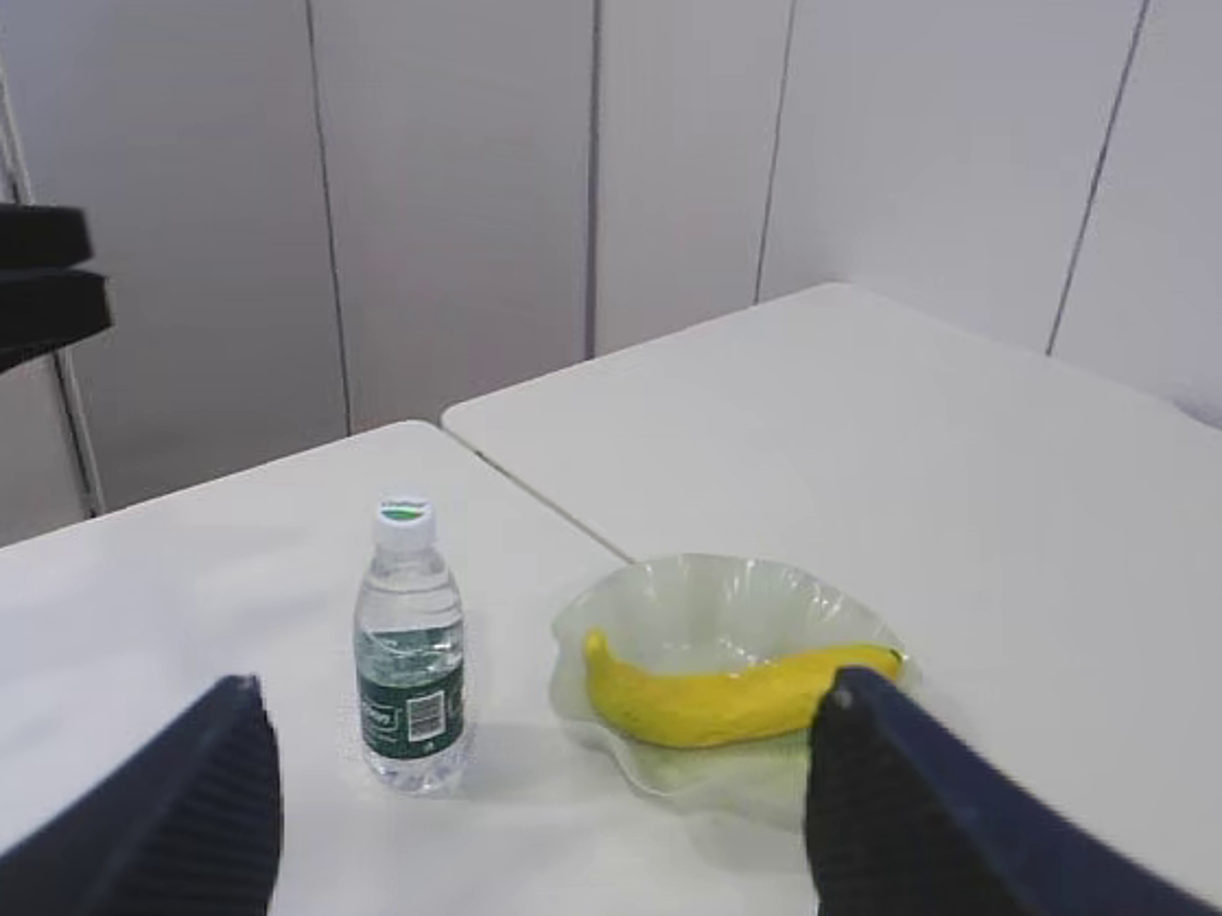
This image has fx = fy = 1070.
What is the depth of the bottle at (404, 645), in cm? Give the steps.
Real span: about 5.7 cm
Edge pixels: (354, 648), (461, 642)
Span in pixels = sqrt((461 - 354)^2 + (648 - 642)^2) = 107 px
Depth = focal length * real span / span in pixels = 1070 * 5.7 / 107 = 57.0 cm
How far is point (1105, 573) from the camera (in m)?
0.811
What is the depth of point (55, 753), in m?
0.654
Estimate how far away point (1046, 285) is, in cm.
114.1
